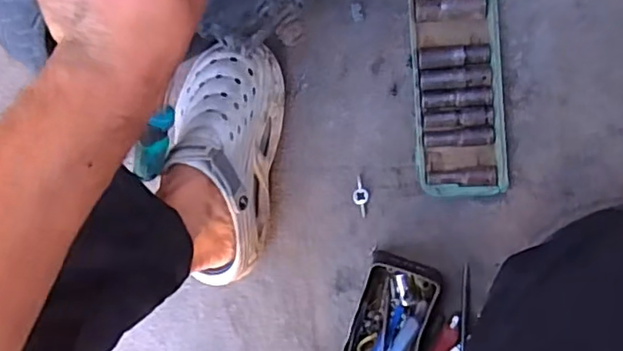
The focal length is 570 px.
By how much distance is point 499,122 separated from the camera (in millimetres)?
616

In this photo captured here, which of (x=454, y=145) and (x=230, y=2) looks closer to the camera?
(x=230, y=2)

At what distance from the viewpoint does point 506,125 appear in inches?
25.09

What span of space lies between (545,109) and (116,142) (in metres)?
0.479

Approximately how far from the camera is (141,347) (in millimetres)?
776

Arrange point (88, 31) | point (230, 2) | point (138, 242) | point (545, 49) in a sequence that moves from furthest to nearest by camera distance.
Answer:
point (545, 49), point (138, 242), point (230, 2), point (88, 31)

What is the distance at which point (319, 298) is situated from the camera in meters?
0.722

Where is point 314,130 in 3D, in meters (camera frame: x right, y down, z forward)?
(0.005, -0.055, 0.685)

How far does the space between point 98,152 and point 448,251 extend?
1.518 feet

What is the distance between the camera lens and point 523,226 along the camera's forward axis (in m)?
0.656

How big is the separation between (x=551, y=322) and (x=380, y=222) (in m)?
0.294

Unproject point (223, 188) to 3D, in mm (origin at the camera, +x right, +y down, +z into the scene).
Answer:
(-92, 13, 617)

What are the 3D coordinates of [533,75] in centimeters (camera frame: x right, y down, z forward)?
(25.4, -11.4, 61.8)

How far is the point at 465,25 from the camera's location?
611 millimetres

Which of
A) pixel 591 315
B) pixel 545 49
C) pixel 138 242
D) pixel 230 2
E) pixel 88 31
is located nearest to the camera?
pixel 88 31

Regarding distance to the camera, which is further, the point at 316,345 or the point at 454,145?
the point at 316,345

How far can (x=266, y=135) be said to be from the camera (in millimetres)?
662

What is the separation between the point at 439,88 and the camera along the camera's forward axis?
2.044ft

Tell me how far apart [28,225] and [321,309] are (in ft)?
1.588

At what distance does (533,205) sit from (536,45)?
0.187m

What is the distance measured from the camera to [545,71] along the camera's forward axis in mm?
615

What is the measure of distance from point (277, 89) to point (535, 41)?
0.301m

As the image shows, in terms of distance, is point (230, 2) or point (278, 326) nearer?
point (230, 2)
